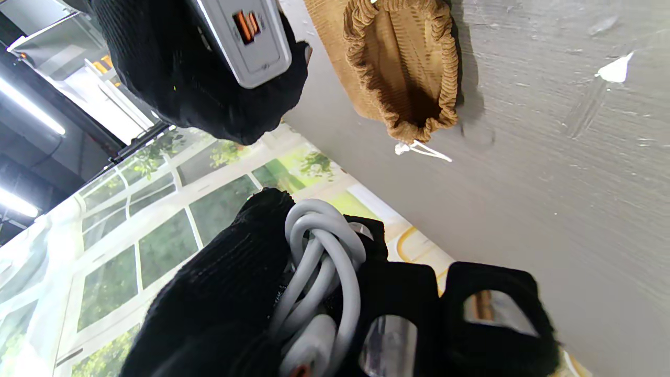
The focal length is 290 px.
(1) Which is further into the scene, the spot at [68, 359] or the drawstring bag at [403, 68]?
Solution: spot at [68, 359]
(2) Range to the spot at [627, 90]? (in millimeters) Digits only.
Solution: 152
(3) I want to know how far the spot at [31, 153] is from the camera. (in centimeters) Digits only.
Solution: 280.1
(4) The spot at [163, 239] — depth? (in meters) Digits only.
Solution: 0.734
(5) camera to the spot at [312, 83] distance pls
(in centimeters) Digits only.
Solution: 55.1
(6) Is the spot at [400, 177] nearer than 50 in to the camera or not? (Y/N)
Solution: Y
